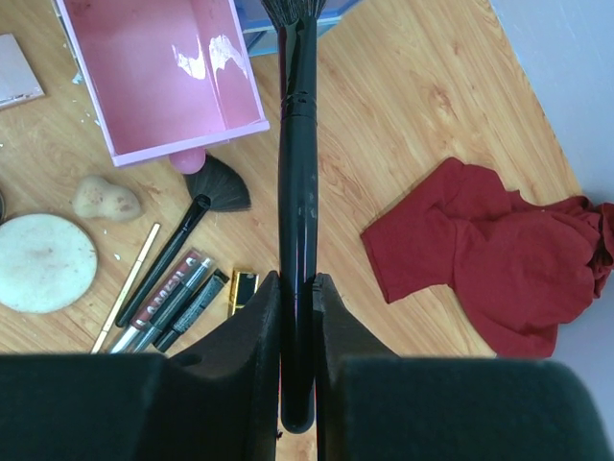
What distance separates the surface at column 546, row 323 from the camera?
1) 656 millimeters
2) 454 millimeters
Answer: 1
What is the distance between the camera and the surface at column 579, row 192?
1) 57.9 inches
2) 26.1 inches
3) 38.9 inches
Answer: 2
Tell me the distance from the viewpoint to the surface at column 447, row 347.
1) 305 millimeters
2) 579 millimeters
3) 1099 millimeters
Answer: 2
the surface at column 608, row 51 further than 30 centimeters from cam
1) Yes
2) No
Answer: 1
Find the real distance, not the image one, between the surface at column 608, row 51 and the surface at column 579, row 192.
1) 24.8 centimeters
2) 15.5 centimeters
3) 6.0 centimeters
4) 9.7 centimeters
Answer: 1
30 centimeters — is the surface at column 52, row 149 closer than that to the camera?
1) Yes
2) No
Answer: 2
